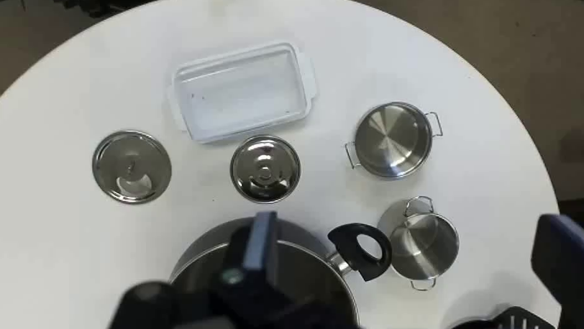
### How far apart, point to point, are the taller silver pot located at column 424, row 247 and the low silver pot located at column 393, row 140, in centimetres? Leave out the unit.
14.8

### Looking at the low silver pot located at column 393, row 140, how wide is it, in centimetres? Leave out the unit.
9.7

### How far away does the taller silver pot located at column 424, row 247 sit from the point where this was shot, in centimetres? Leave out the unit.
62.0

